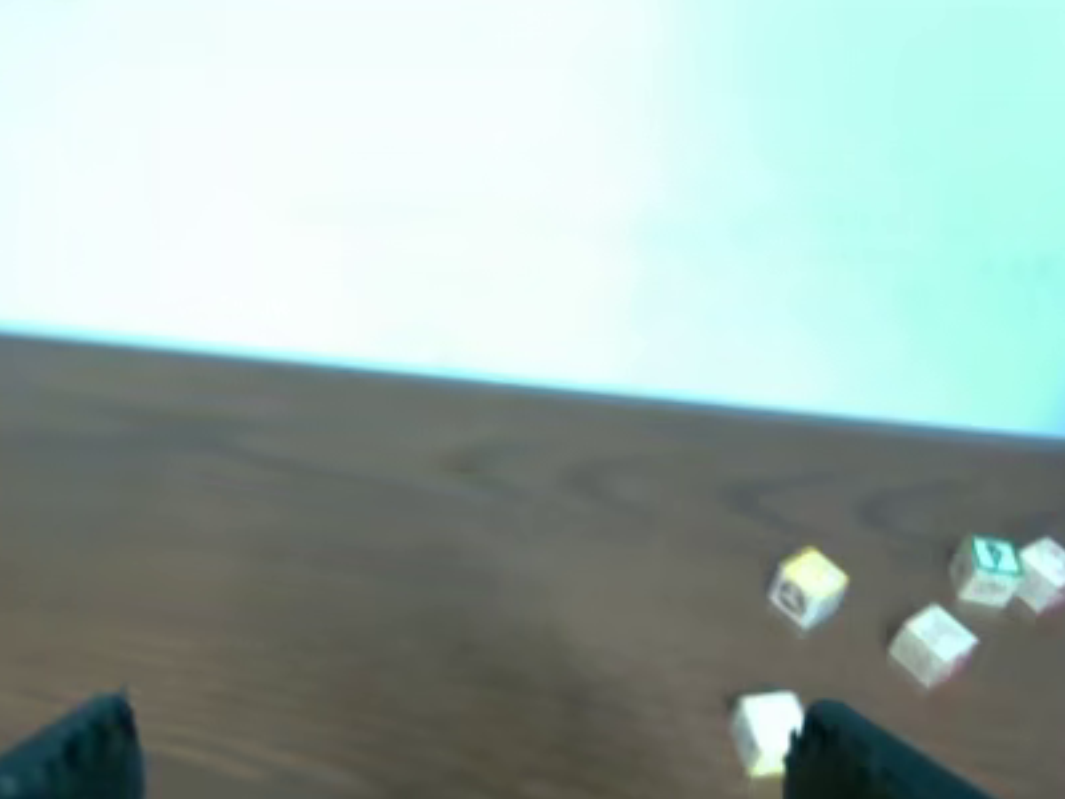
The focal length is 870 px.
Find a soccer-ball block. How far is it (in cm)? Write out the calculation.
Pixel: (983, 565)
Edge pixels: (986, 536), (986, 605)
Span in pixels = 605 - 536 = 69 px
Real span ~ 4.4 cm
Depth = focal length * real span / span in pixels = 870 * 4.4 / 69 = 55.5 cm
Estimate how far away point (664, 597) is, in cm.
54.5
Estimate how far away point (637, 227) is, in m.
0.590
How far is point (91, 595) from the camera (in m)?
0.535
